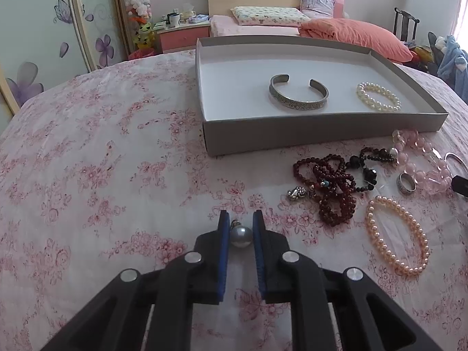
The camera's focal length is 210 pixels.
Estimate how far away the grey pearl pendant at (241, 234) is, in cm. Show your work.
True size ~ 1.3 cm
Opposite edges: (240, 248), (242, 225)
Size in pixels = sqrt((242 - 240)**2 + (248 - 225)**2) = 23 px
Distance from the camera = focal length * true size / size in pixels = 210 * 1.3 / 23 = 11.9 cm
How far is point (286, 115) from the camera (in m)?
0.14
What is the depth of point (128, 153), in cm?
16.2
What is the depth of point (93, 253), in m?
0.11
